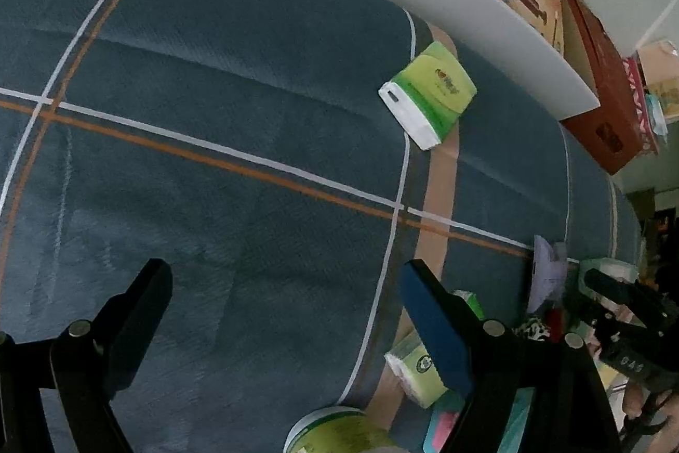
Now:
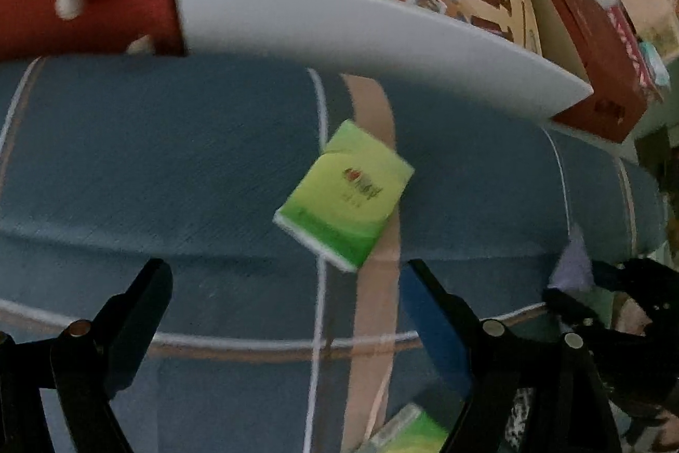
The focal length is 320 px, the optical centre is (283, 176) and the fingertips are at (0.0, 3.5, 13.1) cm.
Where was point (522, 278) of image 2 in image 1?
[536, 223]
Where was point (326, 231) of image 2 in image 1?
[424, 102]
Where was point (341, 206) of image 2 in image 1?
[434, 89]
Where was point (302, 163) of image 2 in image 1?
[399, 61]
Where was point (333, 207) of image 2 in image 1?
[429, 88]
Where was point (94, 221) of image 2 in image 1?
[219, 48]
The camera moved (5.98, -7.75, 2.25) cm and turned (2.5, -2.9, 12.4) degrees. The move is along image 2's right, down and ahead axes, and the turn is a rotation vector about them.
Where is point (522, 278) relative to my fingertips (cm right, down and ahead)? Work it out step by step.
In image 1: (536, 223)
Lens distortion: too large to triangulate
Depth ≈ 18.1 cm
Right of the camera ≈ 17.8 cm
Down from the camera ≈ 7.6 cm
Offset = (right, down, depth) - fingertips = (17.8, 7.6, 18.1) - (0.0, 3.5, 13.1) = (17.8, 4.1, 5.0) cm
Between the fingers? no
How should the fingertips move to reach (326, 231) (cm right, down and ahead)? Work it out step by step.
In image 1: (424, 102)
Lens distortion: noticeable, but triangulation still works here
Without the rotation = (424, 102) rotated by (-2.5, 2.9, -12.4) degrees = (424, 84)
Parallax in y = 84 - 231 = -147 px
Pixels from centre = 84 - 176 = -92 px
Depth = (focal length × move down - pixels from centre × move ahead) / parallax = (320 × (-7.75) - (-92) × 2.25) / (-147) = (-2480 - (-207)) / (-147) = -2273 / (-147) = 15.5 cm
Right of the camera = (x - centre x) × depth / focal length = (326 - 283) × 15.5 / 320 = 2.1 cm
Down from the camera = (y - centre y) × depth / focal length = (231 - 176) × 15.5 / 320 = 2.7 cm
Offset = (right, down, depth) - fingertips = (2.1, 2.7, 15.5) - (0.0, 3.5, 13.1) = (2.1, -0.8, 2.4) cm
Between the fingers? no
